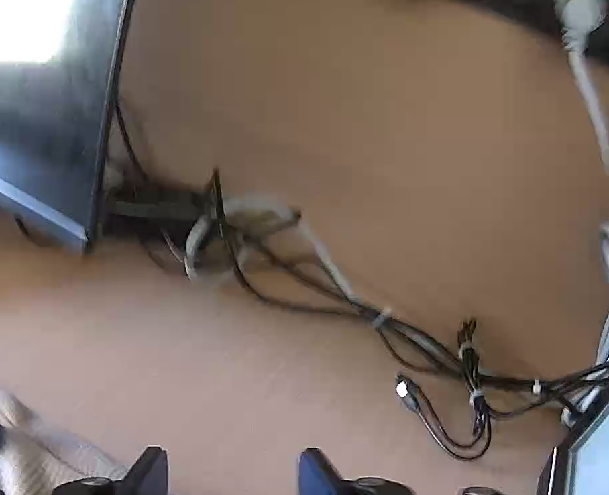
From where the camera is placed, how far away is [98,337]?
1.206 ft

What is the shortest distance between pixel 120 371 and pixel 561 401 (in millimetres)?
363

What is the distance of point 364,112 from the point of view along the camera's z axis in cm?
41.3

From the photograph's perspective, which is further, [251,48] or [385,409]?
[251,48]

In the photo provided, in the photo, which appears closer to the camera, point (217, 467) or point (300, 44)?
point (217, 467)

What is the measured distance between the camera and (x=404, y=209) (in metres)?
0.43

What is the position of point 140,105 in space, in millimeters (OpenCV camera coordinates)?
(-171, -160, 511)

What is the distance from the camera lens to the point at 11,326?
353mm

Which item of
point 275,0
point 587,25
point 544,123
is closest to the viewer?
point 587,25

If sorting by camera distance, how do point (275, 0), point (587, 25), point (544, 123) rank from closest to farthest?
point (587, 25) → point (544, 123) → point (275, 0)

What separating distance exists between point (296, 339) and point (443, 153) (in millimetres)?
200

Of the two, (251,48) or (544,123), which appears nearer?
(544,123)

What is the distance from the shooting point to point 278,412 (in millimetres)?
348

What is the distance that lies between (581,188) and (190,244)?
0.32m

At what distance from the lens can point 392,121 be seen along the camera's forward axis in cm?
40.5

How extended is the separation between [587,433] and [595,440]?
0.01 m

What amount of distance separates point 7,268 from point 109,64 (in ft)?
0.85

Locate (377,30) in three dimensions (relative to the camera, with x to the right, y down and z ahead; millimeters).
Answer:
(64, -179, 381)

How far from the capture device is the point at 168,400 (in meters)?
0.33

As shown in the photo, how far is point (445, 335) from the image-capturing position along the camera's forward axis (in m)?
0.45

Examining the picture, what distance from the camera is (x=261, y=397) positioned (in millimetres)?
358

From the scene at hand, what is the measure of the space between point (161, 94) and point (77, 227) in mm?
241

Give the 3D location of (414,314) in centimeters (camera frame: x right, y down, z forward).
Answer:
(10.3, 6.0, 45.5)
